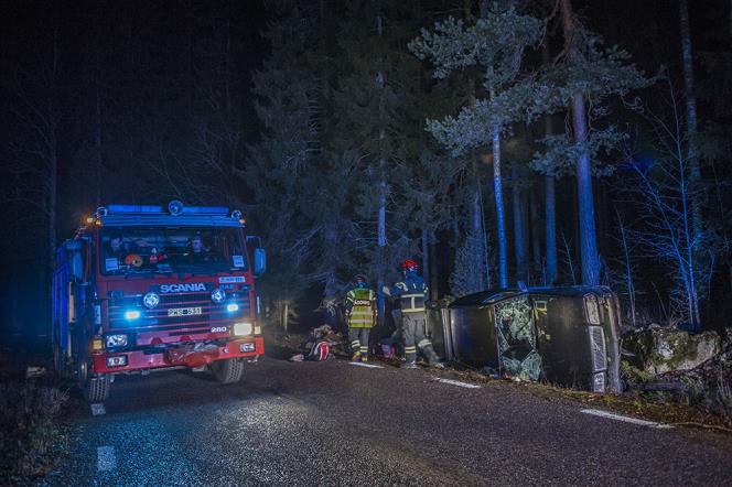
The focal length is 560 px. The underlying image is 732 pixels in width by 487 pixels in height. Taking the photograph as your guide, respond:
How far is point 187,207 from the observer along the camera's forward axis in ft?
30.8

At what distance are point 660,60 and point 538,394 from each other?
15.3 metres

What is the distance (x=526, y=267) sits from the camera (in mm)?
21781

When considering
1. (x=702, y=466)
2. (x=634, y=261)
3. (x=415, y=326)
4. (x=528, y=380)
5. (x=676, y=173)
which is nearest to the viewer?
(x=702, y=466)

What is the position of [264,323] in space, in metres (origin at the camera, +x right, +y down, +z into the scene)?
(-3.46, 2.71, 19.05)

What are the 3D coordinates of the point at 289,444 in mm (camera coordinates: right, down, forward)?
(-749, 1967, 5492)

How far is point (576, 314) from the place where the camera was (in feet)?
25.4

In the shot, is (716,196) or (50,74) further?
(50,74)

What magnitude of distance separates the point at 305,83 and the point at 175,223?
33.8 ft

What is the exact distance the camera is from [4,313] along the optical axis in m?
34.6

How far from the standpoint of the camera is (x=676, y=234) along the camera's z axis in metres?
15.5

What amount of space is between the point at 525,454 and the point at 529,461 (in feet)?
0.55

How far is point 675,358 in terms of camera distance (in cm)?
937

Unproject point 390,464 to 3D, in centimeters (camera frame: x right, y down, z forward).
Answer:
(21, 187, 476)

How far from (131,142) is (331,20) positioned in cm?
1286

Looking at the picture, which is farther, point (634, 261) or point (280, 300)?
point (634, 261)

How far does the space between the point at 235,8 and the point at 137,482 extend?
2456cm

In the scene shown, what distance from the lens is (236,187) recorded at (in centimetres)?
2188

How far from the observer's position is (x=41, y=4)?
28.6m

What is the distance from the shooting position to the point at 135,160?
79.4ft

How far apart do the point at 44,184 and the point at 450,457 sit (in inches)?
1108

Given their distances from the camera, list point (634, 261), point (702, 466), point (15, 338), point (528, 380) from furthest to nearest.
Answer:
point (15, 338) > point (634, 261) > point (528, 380) > point (702, 466)
